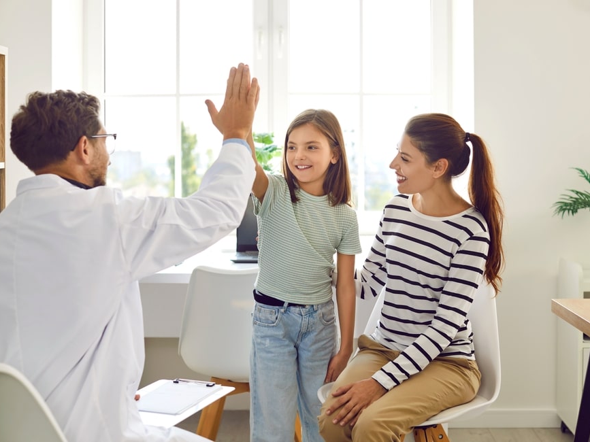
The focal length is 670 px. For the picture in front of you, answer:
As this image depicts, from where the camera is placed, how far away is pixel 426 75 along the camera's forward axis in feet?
10.6

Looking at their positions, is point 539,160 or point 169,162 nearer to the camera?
point 539,160

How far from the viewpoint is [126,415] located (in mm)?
1241

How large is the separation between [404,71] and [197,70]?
3.30ft

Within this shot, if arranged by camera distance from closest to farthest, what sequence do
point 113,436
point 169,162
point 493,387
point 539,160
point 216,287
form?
1. point 113,436
2. point 493,387
3. point 216,287
4. point 539,160
5. point 169,162

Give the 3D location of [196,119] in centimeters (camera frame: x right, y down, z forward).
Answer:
(-48, -50, 326)

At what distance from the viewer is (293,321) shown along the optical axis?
1756 mm

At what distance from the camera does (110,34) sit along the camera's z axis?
10.7ft

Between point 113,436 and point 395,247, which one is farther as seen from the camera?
point 395,247

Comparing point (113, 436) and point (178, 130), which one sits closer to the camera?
point (113, 436)

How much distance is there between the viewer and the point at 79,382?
1186 mm

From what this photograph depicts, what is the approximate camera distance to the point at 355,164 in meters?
3.28

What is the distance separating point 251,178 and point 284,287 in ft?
1.56

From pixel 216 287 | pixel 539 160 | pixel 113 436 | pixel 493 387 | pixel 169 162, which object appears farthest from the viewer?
pixel 169 162

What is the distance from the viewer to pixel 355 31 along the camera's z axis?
10.6ft

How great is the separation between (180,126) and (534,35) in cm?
166

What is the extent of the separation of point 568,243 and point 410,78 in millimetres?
1074

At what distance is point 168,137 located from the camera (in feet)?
10.8

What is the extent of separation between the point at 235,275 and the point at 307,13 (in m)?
1.69

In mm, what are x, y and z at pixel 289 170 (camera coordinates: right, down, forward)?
(-15, -141, 1860)

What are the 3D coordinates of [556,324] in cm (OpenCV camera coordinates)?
(110, 43, 281)

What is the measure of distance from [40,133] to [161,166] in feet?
6.72

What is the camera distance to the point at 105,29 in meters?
3.25
